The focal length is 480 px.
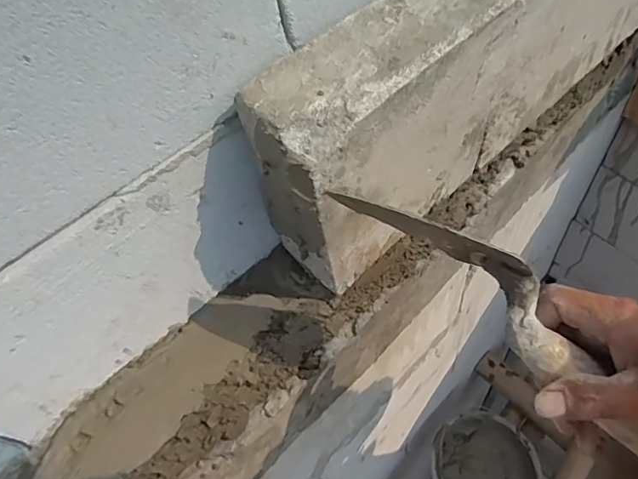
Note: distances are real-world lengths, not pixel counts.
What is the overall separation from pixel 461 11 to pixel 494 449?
1.227 metres

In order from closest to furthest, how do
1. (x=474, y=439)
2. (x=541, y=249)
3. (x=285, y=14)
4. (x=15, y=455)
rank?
(x=285, y=14) → (x=15, y=455) → (x=541, y=249) → (x=474, y=439)

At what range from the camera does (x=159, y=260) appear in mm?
380

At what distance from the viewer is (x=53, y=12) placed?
23.3 cm

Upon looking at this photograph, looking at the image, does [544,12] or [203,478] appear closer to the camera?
[544,12]

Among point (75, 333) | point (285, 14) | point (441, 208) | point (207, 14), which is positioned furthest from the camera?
point (441, 208)

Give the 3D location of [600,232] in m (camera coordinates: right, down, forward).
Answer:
(0.653, -0.016, 1.059)

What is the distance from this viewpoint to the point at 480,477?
1.233 m

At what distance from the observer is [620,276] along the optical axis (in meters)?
1.096

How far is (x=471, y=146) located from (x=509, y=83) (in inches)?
2.61

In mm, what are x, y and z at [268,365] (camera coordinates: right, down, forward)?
(-42, 107, 434)

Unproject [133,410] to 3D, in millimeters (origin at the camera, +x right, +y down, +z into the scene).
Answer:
(-147, 136, 420)

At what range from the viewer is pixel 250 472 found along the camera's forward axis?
1.653ft

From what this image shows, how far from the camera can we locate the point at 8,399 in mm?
366

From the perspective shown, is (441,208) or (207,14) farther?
(441,208)

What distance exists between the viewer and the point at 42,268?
0.316 m

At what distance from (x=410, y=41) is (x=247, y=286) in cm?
26.2

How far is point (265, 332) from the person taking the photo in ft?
1.444

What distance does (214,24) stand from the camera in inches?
11.34

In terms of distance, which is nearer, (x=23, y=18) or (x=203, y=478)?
(x=23, y=18)

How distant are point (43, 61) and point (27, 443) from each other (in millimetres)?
305

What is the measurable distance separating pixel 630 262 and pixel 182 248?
1.049 metres

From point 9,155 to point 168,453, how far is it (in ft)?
0.869
